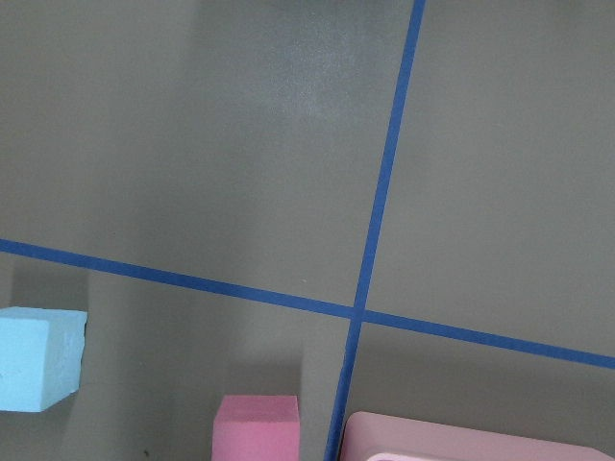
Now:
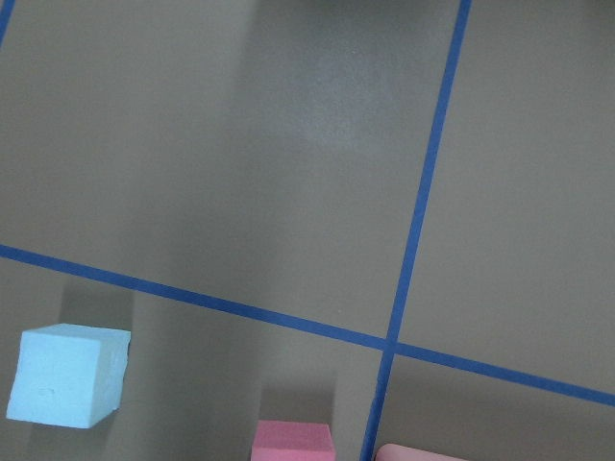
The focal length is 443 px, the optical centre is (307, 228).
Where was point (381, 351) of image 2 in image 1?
[348, 320]
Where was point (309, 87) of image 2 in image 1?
[267, 51]
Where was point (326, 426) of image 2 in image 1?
[293, 398]
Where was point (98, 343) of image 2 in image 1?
[46, 323]
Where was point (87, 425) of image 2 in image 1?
[39, 409]
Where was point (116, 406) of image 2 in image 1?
[74, 389]
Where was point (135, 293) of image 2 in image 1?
[90, 272]
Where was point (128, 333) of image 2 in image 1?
[84, 314]
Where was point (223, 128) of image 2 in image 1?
[177, 95]
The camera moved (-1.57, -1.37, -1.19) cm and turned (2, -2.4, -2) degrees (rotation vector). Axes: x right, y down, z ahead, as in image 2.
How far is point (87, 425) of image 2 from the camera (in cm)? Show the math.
Match in image 1: (39, 409)
Lens distortion: small
Without the rotation = (39, 409) rotated by (-2, 2.4, 2) degrees = (54, 414)
Disparity in x = 54 − 87 = -33 px
Pixels from centre = 54 − 307 = -253 px
Depth = (focal length × move right − pixels from centre × move ahead) / disparity = (443 × (-1.57) − (-253) × (-1.19)) / (-33) = (-695.51 − 301.07) / (-33) = -996.58 / (-33) = 30.2 cm
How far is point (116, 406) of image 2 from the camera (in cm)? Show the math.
Match in image 1: (74, 389)
Lens distortion: small
Without the rotation = (74, 389) rotated by (-2, 2.4, 2) degrees = (89, 395)
Disparity in x = 89 − 116 = -27 px
Pixels from centre = 89 − 307 = -218 px
Depth = (focal length × move right − pixels from centre × move ahead) / disparity = (443 × (-1.57) − (-218) × (-1.19)) / (-27) = (-695.51 − 259.42) / (-27) = -954.93 / (-27) = 35.4 cm
